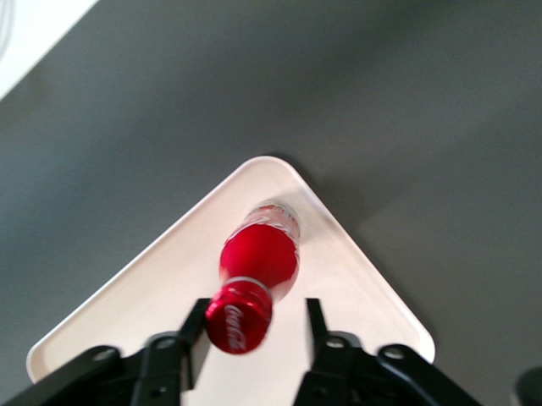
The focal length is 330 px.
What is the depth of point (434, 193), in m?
0.297
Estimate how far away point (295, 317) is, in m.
0.323
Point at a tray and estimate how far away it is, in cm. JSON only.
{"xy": [356, 280], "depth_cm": 31.2}
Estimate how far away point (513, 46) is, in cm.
27.5
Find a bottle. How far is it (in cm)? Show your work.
Pixel: (260, 255)
Opposite edges: (219, 262), (284, 294)
Size in the image = √((284 − 219)² + (294 − 262)²) = 72 px
Physical size ≈ 4.0 cm
Depth = focal length × physical size / size in the image = 330 × 4.0 / 72 = 18.3 cm
